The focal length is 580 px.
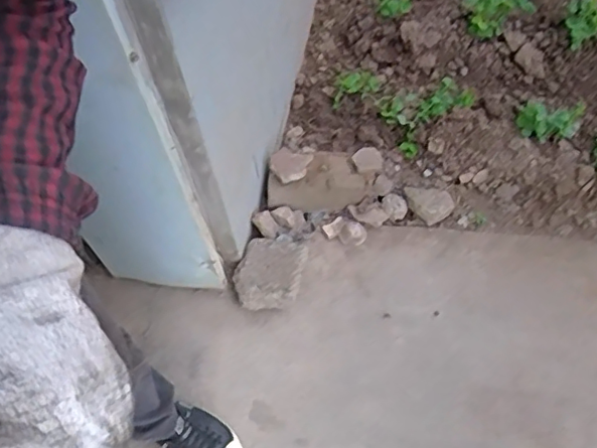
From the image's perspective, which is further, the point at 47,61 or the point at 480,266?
the point at 480,266

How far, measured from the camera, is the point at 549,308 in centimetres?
151.6

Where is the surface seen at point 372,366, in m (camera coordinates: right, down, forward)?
(0.183, 0.349, 1.414)

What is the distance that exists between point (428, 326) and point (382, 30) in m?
1.04

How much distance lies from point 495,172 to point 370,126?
1.303 feet

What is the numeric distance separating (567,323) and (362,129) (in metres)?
0.78

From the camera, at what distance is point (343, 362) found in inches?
55.16

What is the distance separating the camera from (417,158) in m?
1.73

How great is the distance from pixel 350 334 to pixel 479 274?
15.33 inches

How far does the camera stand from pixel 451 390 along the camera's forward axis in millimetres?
1404

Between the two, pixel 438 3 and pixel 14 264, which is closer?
pixel 14 264

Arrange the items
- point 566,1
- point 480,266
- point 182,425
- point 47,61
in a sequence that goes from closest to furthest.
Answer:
point 47,61 < point 182,425 < point 480,266 < point 566,1

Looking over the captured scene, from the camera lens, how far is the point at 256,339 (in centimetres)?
139.6

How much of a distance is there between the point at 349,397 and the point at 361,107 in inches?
34.10

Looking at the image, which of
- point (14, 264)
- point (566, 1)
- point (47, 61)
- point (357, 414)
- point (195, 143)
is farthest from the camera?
point (566, 1)

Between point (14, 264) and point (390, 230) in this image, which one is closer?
point (14, 264)

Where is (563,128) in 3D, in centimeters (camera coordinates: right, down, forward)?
(78.0, -28.2, 169.1)

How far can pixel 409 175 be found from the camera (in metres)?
1.71

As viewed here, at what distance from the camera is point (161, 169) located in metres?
0.92

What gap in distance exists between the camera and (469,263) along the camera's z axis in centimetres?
153.1

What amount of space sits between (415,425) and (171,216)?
760 millimetres

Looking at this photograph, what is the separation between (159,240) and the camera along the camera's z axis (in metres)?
1.16

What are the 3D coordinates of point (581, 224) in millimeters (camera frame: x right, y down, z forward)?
(833, 0, 1689)
